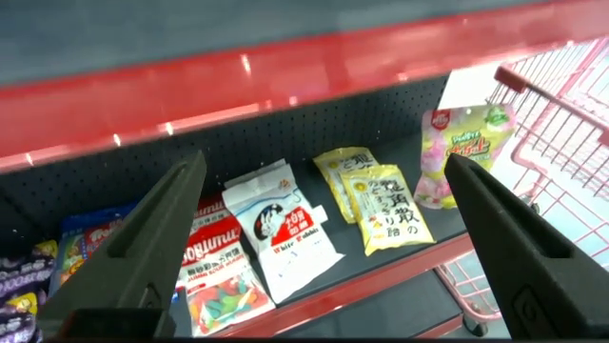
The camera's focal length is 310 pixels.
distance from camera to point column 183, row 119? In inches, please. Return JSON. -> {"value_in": 7.5}
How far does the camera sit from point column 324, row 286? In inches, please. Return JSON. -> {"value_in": 20.5}
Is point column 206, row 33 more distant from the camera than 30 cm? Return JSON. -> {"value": false}
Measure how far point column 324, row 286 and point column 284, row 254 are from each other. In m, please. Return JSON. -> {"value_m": 0.084}
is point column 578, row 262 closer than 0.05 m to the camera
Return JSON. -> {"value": false}
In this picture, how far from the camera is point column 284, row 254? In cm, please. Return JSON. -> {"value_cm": 52.4}
